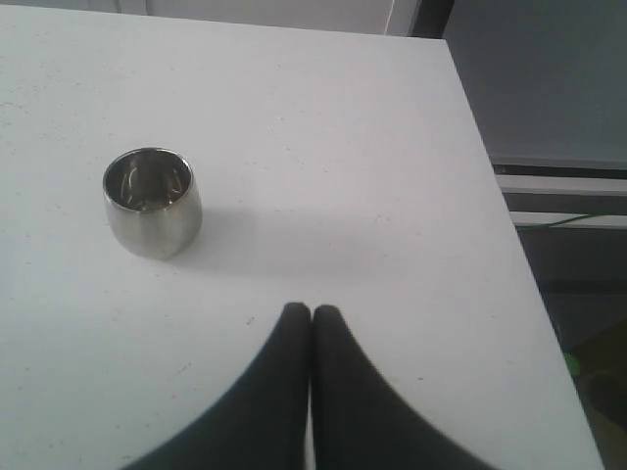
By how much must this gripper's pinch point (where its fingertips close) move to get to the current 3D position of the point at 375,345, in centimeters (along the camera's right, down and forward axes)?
(5.2, 7.4, 27.2)

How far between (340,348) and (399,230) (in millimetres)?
381

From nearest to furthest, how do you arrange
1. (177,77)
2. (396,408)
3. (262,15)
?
(396,408) → (177,77) → (262,15)

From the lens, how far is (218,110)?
547 millimetres

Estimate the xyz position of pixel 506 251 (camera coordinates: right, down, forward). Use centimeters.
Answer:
(18.7, 3.5, 46.6)

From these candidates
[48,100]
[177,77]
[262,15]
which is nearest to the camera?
[48,100]

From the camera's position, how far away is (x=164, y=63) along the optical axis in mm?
586

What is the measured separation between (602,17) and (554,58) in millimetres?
115

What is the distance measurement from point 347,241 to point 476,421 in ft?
0.595

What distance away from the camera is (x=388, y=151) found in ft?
1.751

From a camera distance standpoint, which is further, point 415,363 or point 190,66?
point 190,66

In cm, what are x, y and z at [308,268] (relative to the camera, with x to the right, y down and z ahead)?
(-0.4, 4.8, 43.1)

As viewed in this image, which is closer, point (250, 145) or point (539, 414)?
point (539, 414)

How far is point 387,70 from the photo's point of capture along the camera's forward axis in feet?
2.044

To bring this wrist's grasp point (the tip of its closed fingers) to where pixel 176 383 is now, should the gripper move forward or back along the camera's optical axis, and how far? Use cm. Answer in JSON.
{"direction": "forward", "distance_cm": 24.0}

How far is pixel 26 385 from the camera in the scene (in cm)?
34.9

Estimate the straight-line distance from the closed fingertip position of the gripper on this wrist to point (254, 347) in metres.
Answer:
0.276

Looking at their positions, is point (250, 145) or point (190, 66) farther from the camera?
point (190, 66)

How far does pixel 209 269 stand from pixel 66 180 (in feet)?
0.562

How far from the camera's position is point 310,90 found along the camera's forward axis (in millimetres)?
583

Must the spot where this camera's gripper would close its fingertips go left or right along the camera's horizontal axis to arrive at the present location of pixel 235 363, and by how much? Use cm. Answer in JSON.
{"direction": "left", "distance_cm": 5.8}

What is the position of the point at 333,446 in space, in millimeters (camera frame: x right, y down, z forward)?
(3, 31, 65)

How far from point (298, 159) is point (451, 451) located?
0.461 m

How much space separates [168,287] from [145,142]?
0.176 meters

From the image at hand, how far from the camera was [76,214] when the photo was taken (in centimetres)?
44.1

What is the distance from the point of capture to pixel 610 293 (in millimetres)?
1430

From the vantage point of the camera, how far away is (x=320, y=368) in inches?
3.55
